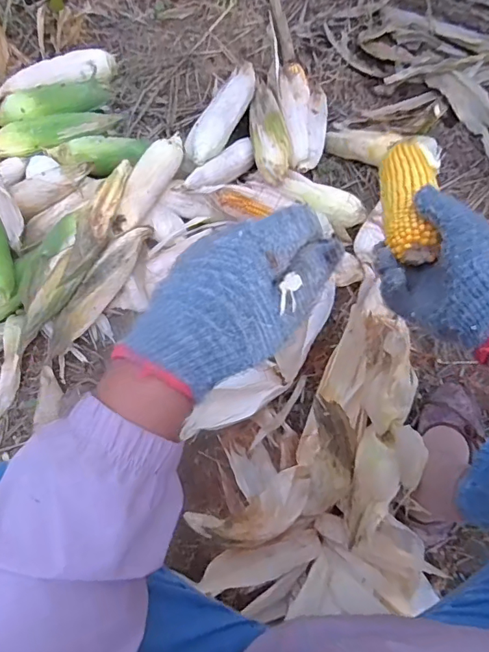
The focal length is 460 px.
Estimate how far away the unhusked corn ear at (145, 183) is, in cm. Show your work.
Opposite edges: (179, 136), (118, 226)
Real span ≈ 19.3 cm
Apparent span = √((179 - 118)² + (226 - 136)²) = 109 px
Distance = focal length · real span / apparent span = 460 · 19.3 / 109 = 81.4 cm
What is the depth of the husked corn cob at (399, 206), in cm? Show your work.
Opposite edges: (409, 138), (408, 265)
Real span ≈ 12.6 cm
Apparent span = √((409 - 408)² + (265 - 138)²) = 127 px
Distance = focal length · real span / apparent span = 460 · 12.6 / 127 = 45.6 cm
